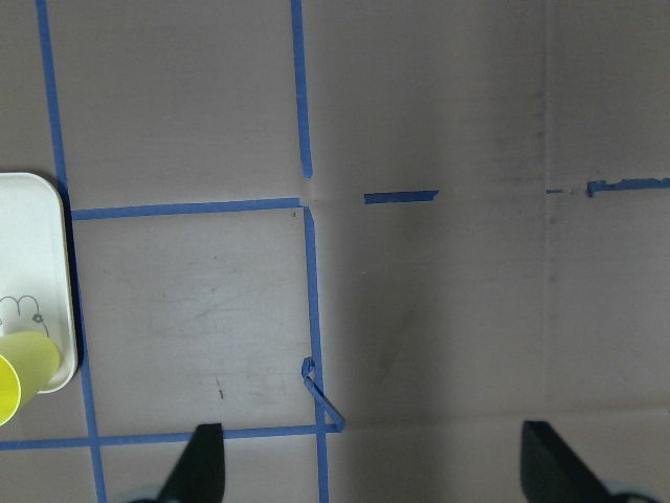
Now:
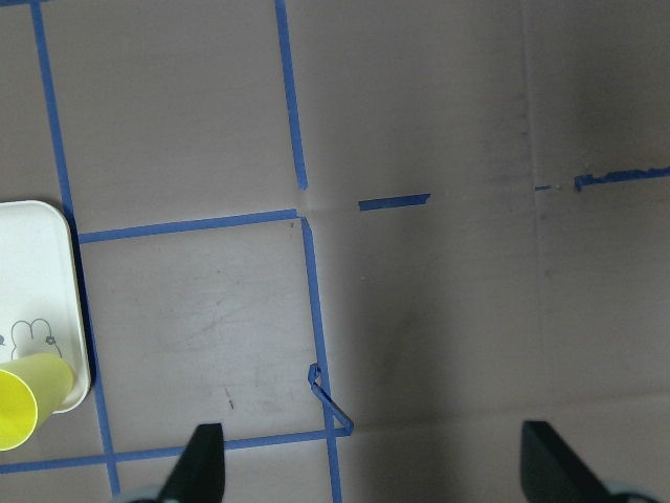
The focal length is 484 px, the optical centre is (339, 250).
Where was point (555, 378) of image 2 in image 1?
[552, 386]
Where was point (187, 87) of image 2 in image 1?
[193, 64]
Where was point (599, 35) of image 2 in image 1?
[623, 36]
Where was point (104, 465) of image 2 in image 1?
[87, 449]
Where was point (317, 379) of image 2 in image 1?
[311, 373]
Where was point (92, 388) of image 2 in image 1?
[79, 370]
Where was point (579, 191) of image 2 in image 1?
[591, 196]
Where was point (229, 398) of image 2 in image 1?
[219, 388]
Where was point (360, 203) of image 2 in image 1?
[366, 196]
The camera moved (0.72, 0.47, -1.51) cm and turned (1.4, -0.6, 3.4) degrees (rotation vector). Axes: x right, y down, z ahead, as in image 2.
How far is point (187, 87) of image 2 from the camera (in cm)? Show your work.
In image 1: (193, 64)
Lens distortion: small
Without the rotation = (193, 64) rotated by (-1.4, 0.6, -3.4) degrees = (189, 87)
Parallax in x = 189 − 187 = 2 px, too small to triangulate
Depth by eye ≈ 48.4 cm
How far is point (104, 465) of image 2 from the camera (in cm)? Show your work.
In image 1: (87, 449)
Lens distortion: small
Without the rotation = (87, 449) rotated by (-1.4, 0.6, -3.4) degrees = (103, 476)
Parallax in y = 476 − 465 = 11 px
Pixels from centre = 476 − 250 = 226 px
Depth = (focal length × move down − pixels from centre × move ahead) / parallax = (484 × 0.47 − 226 × (-1.51)) / 11 = (227.48 − (-341.26)) / 11 = 568.74 / 11 = 51.7 cm
